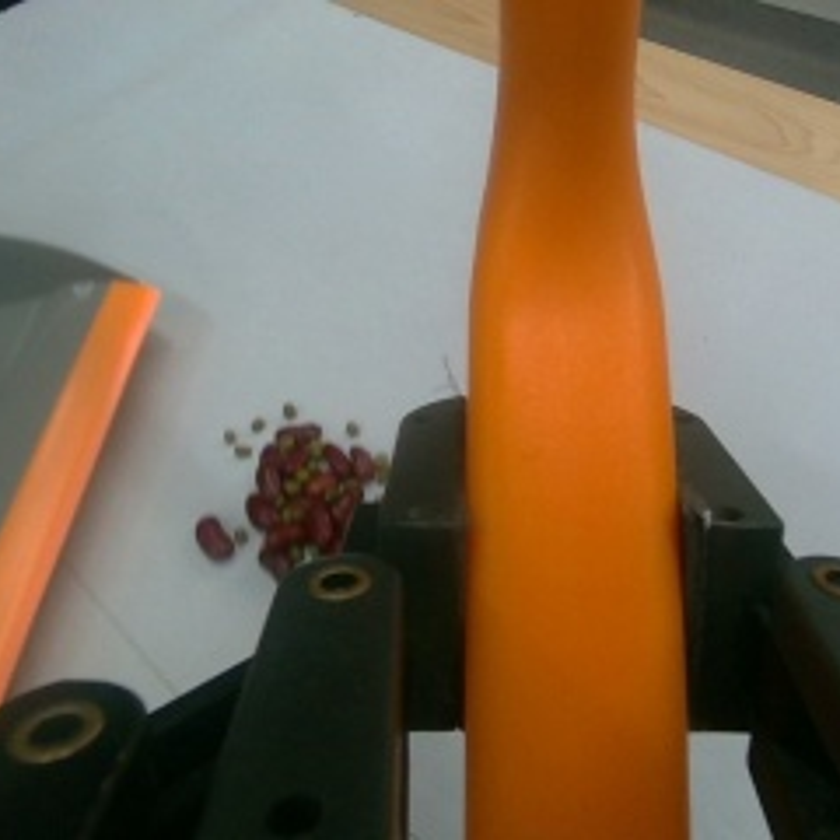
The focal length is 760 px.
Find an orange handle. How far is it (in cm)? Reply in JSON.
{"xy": [575, 670], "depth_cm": 7.4}
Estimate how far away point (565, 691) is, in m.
0.07
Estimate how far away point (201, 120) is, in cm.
37.8
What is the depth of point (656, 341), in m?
0.09
